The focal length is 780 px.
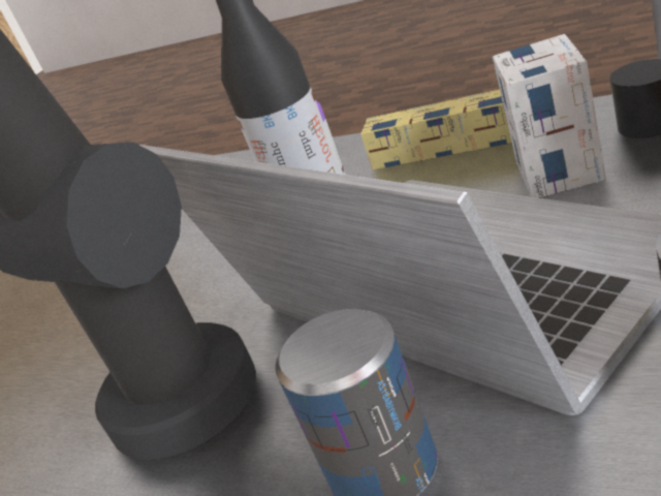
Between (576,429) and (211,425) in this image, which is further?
(211,425)

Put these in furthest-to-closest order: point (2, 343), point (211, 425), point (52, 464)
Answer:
point (2, 343) > point (52, 464) > point (211, 425)

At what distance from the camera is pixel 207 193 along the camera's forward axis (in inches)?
22.66

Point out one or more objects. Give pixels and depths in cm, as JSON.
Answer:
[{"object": "can", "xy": [357, 405], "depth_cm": 43.8}, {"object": "box", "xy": [436, 130], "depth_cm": 85.1}, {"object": "laptop", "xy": [439, 268], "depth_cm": 44.3}]

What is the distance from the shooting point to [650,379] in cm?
50.5

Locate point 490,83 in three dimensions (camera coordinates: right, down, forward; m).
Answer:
(0.584, -0.603, 2.859)

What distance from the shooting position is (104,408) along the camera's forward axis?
61.4 centimetres

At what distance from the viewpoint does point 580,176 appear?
718 mm

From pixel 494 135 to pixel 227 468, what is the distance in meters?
0.466

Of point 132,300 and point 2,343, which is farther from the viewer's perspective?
point 2,343

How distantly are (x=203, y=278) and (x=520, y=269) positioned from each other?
339 millimetres

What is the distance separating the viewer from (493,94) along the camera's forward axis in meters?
0.845

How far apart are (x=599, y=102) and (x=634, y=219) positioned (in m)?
0.262

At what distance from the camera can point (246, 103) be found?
71.0 cm

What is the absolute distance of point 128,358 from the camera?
0.574m

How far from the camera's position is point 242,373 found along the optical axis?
61.0cm

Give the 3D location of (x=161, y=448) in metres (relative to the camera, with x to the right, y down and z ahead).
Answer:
(-0.126, 0.150, 0.585)

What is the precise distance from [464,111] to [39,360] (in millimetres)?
507
